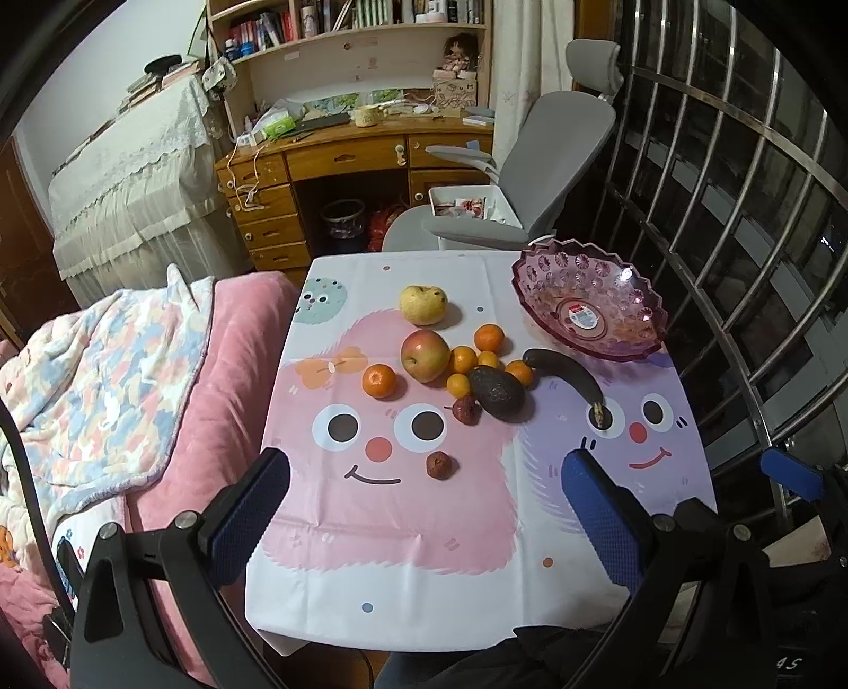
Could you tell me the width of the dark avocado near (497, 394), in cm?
5.6 centimeters

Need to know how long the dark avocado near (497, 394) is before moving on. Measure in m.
0.082 meters

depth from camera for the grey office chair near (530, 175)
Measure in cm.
78.2 centimeters

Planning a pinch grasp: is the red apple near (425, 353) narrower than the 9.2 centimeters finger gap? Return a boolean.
true

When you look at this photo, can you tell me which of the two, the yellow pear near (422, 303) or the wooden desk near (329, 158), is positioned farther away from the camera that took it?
the wooden desk

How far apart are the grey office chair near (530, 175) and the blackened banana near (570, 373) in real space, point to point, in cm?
64.9 centimeters

